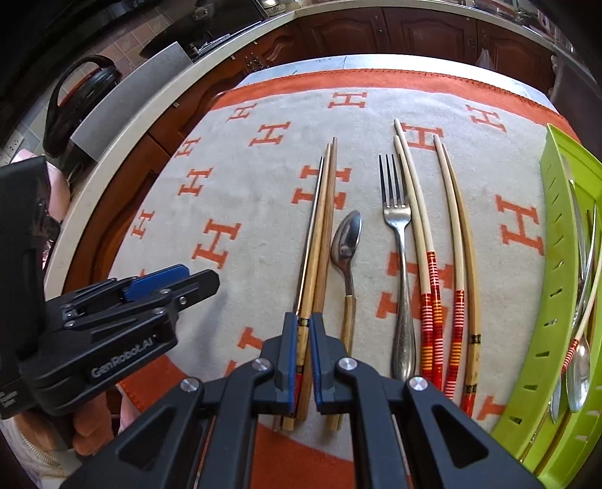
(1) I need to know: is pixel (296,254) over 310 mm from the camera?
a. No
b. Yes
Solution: a.
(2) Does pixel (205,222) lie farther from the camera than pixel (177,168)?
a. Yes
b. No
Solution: b.
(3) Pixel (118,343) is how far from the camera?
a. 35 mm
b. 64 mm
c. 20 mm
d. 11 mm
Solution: b.
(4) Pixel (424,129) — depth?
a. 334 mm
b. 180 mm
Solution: b.
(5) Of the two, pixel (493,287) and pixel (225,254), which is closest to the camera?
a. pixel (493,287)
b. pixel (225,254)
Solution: a.
